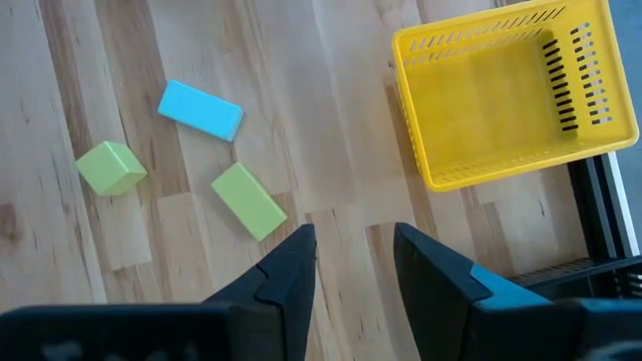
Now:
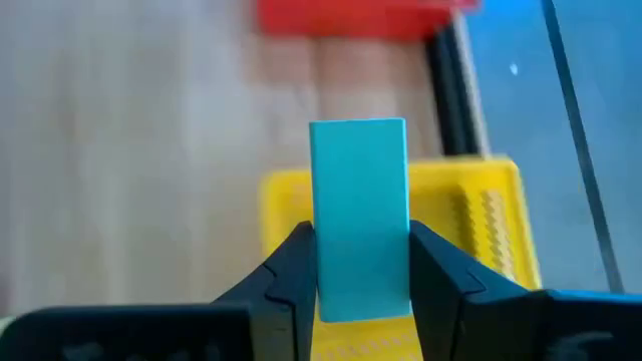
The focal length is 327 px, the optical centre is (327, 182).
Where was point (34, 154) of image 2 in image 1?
[231, 61]
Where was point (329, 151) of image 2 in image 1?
out of view
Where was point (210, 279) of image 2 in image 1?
[358, 133]
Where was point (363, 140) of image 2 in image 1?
out of view
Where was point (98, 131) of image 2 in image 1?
[265, 39]
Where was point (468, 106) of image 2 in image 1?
out of view
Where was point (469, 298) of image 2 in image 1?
on the gripper
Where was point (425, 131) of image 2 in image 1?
out of view
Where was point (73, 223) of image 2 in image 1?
[264, 104]
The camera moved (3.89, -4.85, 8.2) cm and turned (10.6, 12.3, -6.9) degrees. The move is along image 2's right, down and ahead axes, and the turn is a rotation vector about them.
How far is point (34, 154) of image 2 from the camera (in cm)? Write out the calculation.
Same point in image 1: (231, 61)
Lens distortion: small
With the camera's turn undone = (231, 61) rotated by (-10.6, -12.3, 6.9) degrees = (169, 104)
Disparity in x = 169 − 34 = 135 px
Pixels from centre = 169 − 327 = -158 px
Depth = (focal length × move right − pixels from centre × move ahead) / disparity = (327 × 3.89 − (-158) × 8.2) / 135 = (1272.03 − (-1295.6)) / 135 = 2567.63 / 135 = 19.0 cm
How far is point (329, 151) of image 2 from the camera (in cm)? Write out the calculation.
Same point in image 1: out of view, so can't triangulate
Depth ≈ 9.0 cm
